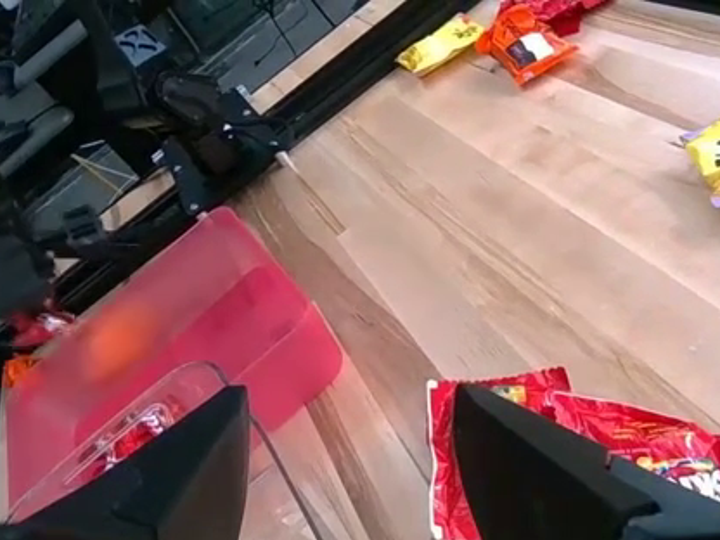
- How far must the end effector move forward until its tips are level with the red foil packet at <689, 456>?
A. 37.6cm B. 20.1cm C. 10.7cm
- C.
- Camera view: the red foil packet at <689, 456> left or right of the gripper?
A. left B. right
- B.
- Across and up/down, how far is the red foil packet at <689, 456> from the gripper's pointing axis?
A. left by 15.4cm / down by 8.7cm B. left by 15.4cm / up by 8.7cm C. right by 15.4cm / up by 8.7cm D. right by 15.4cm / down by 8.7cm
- D.
